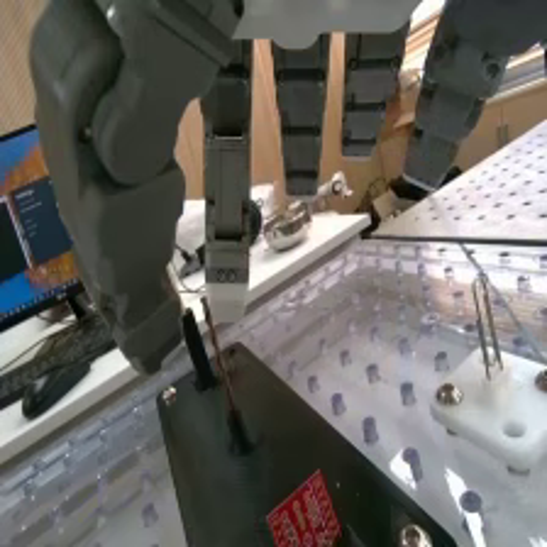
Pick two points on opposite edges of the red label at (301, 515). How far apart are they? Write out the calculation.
Real size: about 1.9 cm
Edges: (270, 526), (331, 506)
Apparent size = sqrt((331 - 270)^2 + (526 - 506)^2) = 64 px
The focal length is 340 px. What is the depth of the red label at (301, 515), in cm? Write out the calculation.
Depth = focal length * real size / apparent size = 340 * 1.9 / 64 = 10.1 cm
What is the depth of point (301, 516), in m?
0.097
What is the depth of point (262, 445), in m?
0.154
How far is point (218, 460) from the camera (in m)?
0.157
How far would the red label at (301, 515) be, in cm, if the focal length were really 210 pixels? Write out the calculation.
Depth = focal length * real size / apparent size = 210 * 1.9 / 64 = 6.2 cm
